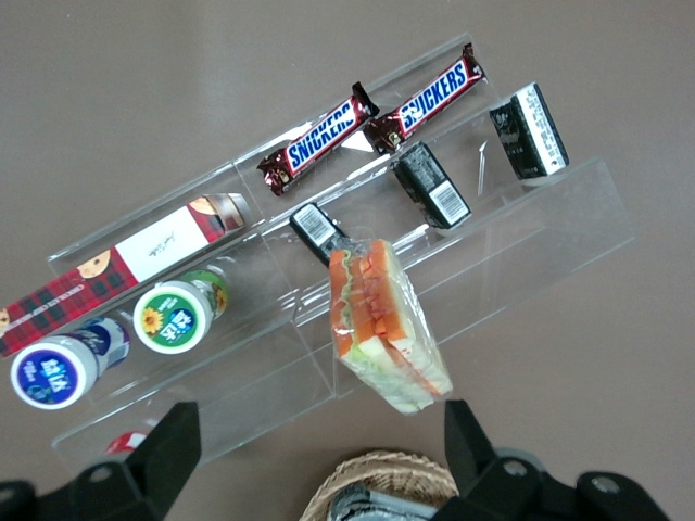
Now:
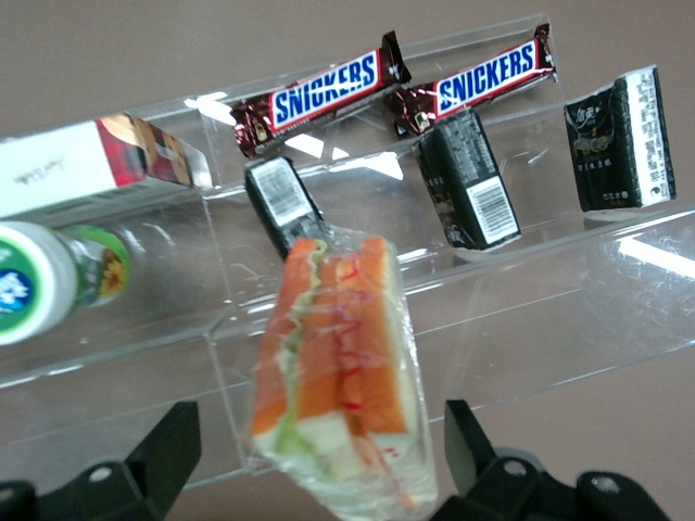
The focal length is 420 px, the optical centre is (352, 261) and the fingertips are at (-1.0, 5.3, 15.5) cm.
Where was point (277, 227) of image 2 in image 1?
[317, 246]
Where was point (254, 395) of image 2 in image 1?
[335, 340]
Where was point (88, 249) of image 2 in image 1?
[206, 286]
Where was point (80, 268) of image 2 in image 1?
[209, 299]
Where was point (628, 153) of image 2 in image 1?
[530, 143]
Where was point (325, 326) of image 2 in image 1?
[361, 300]
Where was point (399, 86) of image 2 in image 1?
[372, 118]
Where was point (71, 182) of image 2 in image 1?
[181, 247]
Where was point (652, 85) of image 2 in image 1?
[535, 95]
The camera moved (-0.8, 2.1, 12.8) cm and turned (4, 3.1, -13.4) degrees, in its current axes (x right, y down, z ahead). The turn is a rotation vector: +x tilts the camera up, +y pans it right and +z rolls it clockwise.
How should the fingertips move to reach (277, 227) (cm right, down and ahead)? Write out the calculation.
Same point in image 1: (317, 246)
Lens distortion: small
Corrected for the turn = (317, 246) rotated by (-4, -3.1, 13.4) degrees = (295, 265)
Shift in y = 265 - 227 = 38 px
Pixels from centre = 265 - 261 = 4 px
Depth = (focal length * move down - pixels from centre * move ahead) / shift = (420 * 2.1 - 4 * 12.8) / 38 = (882 - 51.2) / 38 = 830.8 / 38 = 21.9 cm
Right of the camera = (x - centre x) * depth / focal length = (277 - 352) * 21.9 / 420 = -3.9 cm
Down from the camera = (y - centre y) * depth / focal length = (227 - 261) * 21.9 / 420 = -1.8 cm
From the fingertips = (right, down, depth) - fingertips = (-3.9, -1.8, 21.9) - (-1.0, 5.3, 15.5) = (-2.9, -7.1, 6.4) cm
If I closed now, would that point be between the fingertips? no
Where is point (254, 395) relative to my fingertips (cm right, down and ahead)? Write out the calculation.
Same point in image 1: (335, 340)
Lens distortion: small
Corrected for the turn = (335, 340) rotated by (-4, -3.1, 13.4) degrees = (290, 362)
Shift in x = 290 - 254 = 36 px
Pixels from centre = 290 - 352 = -62 px
Depth = (focal length * move right - pixels from centre * move ahead) / shift = (420 * (-0.8) - (-62) * 12.8) / 36 = (-336 - (-793.6)) / 36 = 457.6 / 36 = 12.7 cm
Right of the camera = (x - centre x) * depth / focal length = (254 - 352) * 12.7 / 420 = -3.0 cm
Down from the camera = (y - centre y) * depth / focal length = (395 - 261) * 12.7 / 420 = 4.1 cm
From the fingertips = (right, down, depth) - fingertips = (-3.0, 4.1, 12.7) - (-1.0, 5.3, 15.5) = (-2.0, -1.2, -2.8) cm
If I closed now, would that point be between the fingertips? maybe
